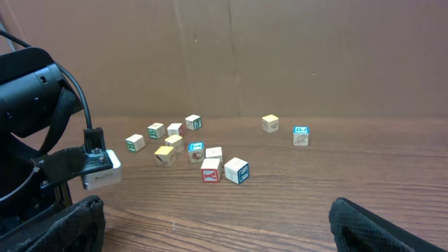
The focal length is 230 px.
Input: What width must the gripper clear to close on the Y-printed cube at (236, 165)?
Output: 1.6 inches
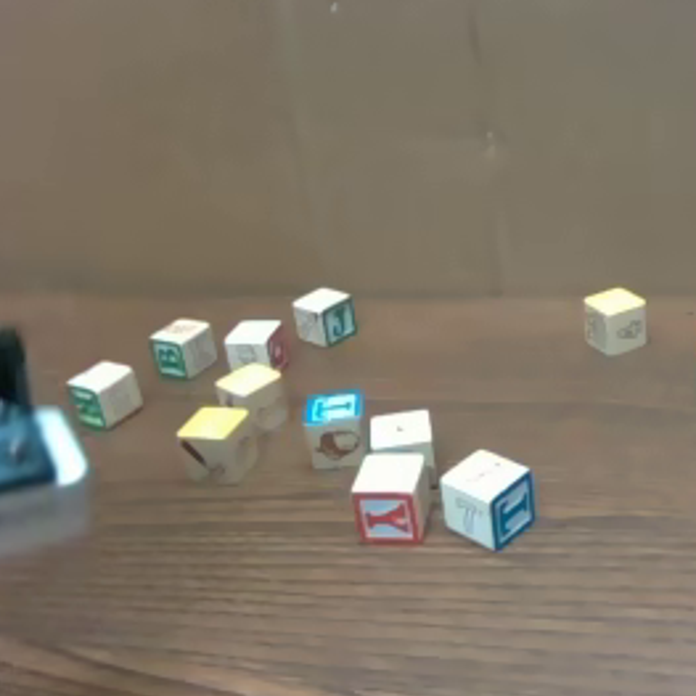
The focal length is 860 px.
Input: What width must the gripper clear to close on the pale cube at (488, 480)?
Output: 1.8 inches
